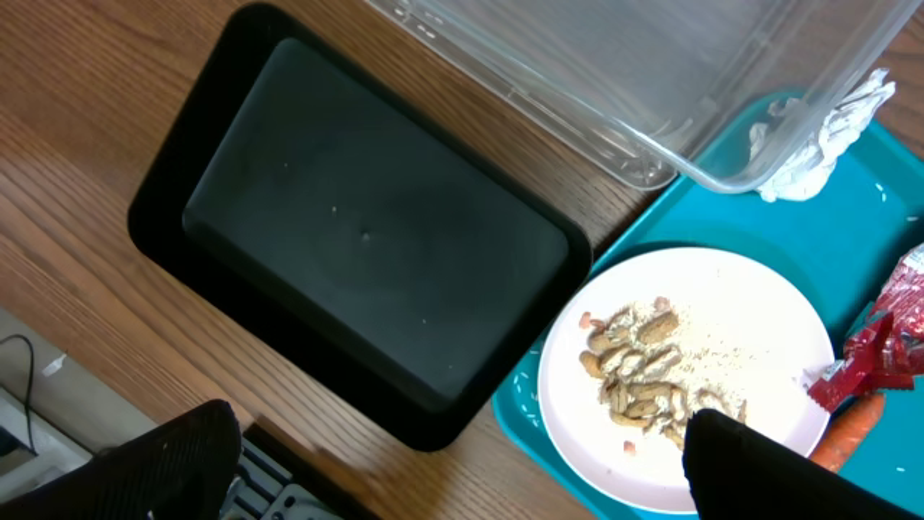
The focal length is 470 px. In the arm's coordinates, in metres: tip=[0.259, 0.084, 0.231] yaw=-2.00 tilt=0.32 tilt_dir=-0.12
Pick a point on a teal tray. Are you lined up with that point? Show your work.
Teal tray: pixel (832, 240)
Going straight down, the gripper lands at: (495, 259)
Error right in the image ~ 0.218 m
Error up in the image ~ 0.019 m
Image right, in the arm's axes = (cos(yaw), sin(yaw)) = (cos(-2.00), sin(-2.00)) = (-0.416, -0.909)
Image up, in the arm's axes = (-sin(yaw), cos(yaw)) = (0.909, -0.416)
Move = error right * image right + error up * image up = 0.218 * (-0.416, -0.909) + 0.019 * (0.909, -0.416) = (-0.073, -0.206) m
New position = tip + move = (0.259, 0.084) + (-0.073, -0.206) = (0.186, -0.122) m
Length of the move = sqrt((-0.073)**2 + (-0.206)**2) = 0.219 m
Lined up (within 0.02 m)? 0.219 >= 0.02, so no
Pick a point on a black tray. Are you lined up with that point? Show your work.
Black tray: pixel (328, 217)
Going straight down, the gripper lands at: (495, 259)
Error right in the image ~ -0.120 m
Error up in the image ~ 0.027 m
Image right, in the arm's axes = (cos(yaw), sin(yaw)) = (cos(-2.00), sin(-2.00)) = (-0.416, -0.909)
Image up, in the arm's axes = (-sin(yaw), cos(yaw)) = (0.909, -0.416)
Move = error right * image right + error up * image up = -0.120 * (-0.416, -0.909) + 0.027 * (0.909, -0.416) = (0.074, 0.098) m
New position = tip + move = (0.259, 0.084) + (0.074, 0.098) = (0.333, 0.182) m
Length of the move = sqrt(0.074**2 + 0.098**2) = 0.123 m
Lined up (within 0.02 m)? 0.123 >= 0.02, so no
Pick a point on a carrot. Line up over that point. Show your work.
Carrot: pixel (855, 423)
Going straight down, the gripper lands at: (495, 259)
Error right in the image ~ 0.237 m
Error up in the image ~ -0.098 m
Image right, in the arm's axes = (cos(yaw), sin(yaw)) = (cos(-2.00), sin(-2.00)) = (-0.416, -0.909)
Image up, in the arm's axes = (-sin(yaw), cos(yaw)) = (0.909, -0.416)
Move = error right * image right + error up * image up = 0.237 * (-0.416, -0.909) + (-0.098) * (0.909, -0.416) = (-0.188, -0.175) m
New position = tip + move = (0.259, 0.084) + (-0.188, -0.175) = (0.071, -0.091) m
Length of the move = sqrt((-0.188)**2 + (-0.175)**2) = 0.257 m
Already lined up (within 0.02 m)? 0.257 >= 0.02, so no
